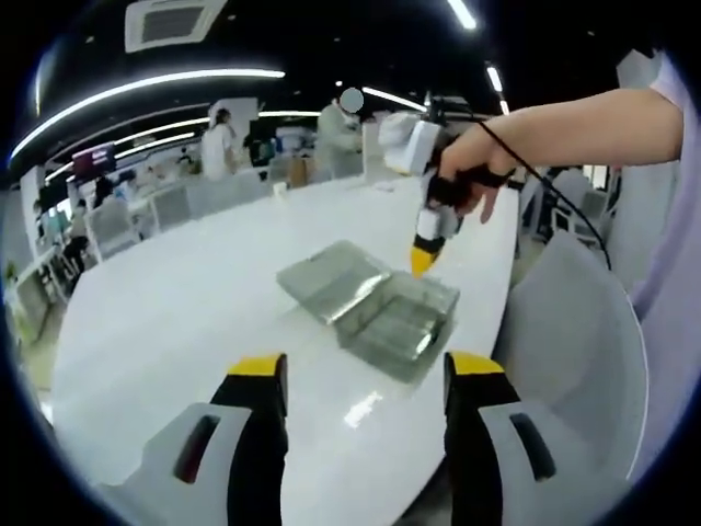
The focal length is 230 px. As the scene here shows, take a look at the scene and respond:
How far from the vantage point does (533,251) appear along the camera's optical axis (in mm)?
2092

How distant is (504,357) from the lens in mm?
282

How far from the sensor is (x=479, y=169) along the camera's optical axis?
212 mm

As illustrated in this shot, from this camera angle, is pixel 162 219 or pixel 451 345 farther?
pixel 162 219

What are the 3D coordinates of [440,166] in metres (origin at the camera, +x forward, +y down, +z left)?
(0.222, -0.093, -0.085)

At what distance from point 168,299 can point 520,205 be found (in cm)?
158.1

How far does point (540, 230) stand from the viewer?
224.4 centimetres

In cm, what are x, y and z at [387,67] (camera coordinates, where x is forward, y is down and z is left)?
(344.1, -365.8, -53.7)

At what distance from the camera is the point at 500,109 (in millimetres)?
3908

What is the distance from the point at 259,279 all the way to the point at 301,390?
0.28m

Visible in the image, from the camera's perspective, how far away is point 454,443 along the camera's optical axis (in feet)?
0.20

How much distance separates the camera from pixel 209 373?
24.3 cm

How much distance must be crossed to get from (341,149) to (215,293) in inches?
55.09

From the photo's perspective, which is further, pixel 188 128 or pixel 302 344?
pixel 188 128

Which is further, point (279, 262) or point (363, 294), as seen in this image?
point (279, 262)

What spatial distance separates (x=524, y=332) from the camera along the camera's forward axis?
0.938ft

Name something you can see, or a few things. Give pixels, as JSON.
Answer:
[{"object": "chair", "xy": [581, 329]}]

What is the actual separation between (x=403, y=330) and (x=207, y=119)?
605.2cm
